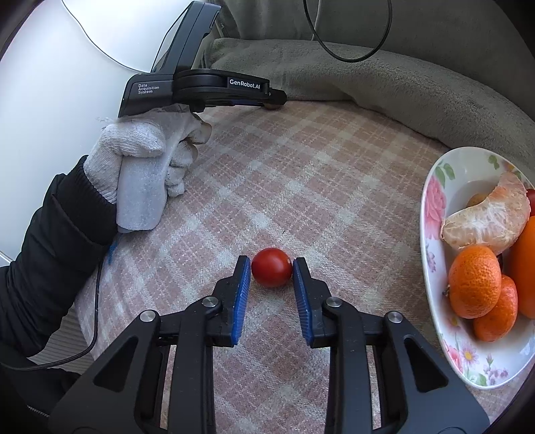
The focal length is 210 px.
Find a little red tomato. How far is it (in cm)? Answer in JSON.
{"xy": [272, 271], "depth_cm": 11.4}
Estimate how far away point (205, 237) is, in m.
0.161
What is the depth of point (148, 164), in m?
0.146
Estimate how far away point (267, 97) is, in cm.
16.3
